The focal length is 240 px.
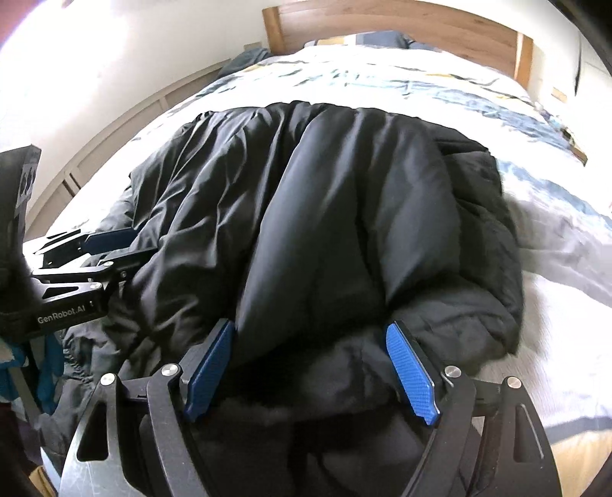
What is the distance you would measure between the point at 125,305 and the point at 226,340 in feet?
0.31

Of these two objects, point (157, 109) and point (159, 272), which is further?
point (157, 109)

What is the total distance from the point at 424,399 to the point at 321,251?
0.08m

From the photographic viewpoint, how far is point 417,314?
0.11 meters

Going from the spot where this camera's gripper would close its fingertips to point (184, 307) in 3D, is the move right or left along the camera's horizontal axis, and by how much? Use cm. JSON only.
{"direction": "left", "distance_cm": 7.0}

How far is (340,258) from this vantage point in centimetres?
11.8

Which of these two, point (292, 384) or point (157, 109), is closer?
point (292, 384)

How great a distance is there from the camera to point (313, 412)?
97 mm

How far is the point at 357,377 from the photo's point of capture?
0.331 ft

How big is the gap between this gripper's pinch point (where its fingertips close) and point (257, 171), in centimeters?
10.2

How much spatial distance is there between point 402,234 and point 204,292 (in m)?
0.11

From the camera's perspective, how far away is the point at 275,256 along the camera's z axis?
10.8 centimetres

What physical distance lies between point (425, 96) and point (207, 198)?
0.74 meters

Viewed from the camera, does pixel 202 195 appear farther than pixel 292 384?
Yes

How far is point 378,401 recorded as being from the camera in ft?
0.33

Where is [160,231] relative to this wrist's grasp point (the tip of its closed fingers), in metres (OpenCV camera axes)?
(-0.111, -0.058, 0.017)

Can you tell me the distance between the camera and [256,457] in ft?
0.31

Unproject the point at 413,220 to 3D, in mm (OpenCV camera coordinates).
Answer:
(58, -23, 123)

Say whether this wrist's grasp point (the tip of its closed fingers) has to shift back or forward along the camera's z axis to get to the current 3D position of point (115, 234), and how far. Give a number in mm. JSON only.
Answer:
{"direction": "forward", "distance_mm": 26}

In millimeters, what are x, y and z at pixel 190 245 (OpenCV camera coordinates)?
(-66, -9, 117)

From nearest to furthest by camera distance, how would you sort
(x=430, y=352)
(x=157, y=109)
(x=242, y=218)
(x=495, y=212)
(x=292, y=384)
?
(x=430, y=352) < (x=292, y=384) < (x=242, y=218) < (x=495, y=212) < (x=157, y=109)

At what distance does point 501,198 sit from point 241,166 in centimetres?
22.9

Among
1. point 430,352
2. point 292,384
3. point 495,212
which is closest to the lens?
point 430,352

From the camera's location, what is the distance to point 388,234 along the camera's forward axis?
0.13 m

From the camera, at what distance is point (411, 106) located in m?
0.46

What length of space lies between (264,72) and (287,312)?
128.6 centimetres

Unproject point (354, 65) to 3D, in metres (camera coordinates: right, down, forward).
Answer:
(0.209, -0.943, 0.831)
